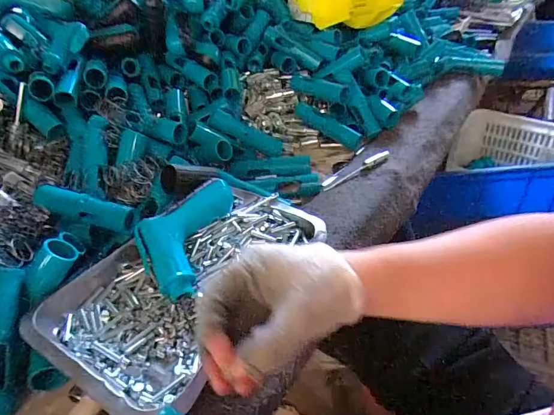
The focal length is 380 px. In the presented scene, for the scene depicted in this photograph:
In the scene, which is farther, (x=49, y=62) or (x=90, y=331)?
(x=49, y=62)

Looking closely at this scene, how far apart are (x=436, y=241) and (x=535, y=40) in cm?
191.6

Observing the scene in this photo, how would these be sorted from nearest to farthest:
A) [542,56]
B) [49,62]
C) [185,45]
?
[49,62] → [185,45] → [542,56]

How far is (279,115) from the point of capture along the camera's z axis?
673 mm

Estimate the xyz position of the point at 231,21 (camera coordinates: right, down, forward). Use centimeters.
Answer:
(-8.3, -33.7, 69.1)

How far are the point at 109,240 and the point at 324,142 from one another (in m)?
0.379

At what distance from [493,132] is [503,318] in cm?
122.9

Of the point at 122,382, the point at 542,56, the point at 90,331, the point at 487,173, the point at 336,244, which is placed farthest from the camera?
the point at 542,56

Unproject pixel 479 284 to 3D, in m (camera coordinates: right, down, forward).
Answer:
(0.155, 0.059, 0.291)

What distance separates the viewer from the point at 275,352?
21.8 centimetres

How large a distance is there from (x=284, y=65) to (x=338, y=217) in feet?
1.286

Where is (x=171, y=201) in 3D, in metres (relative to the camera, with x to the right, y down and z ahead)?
(-0.118, -0.007, 0.423)

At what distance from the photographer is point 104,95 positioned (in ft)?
1.782

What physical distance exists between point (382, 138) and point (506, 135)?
3.160ft

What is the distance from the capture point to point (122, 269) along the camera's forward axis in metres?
0.386

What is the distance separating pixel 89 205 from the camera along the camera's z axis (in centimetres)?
41.3

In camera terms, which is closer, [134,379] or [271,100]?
[134,379]

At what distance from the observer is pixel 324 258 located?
9.77 inches

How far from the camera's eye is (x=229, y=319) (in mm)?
231

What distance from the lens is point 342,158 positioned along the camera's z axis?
0.602 meters

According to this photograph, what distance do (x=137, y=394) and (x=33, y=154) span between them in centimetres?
38.4

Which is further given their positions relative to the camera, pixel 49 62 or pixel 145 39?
pixel 145 39

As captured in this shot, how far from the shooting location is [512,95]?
1.779 m
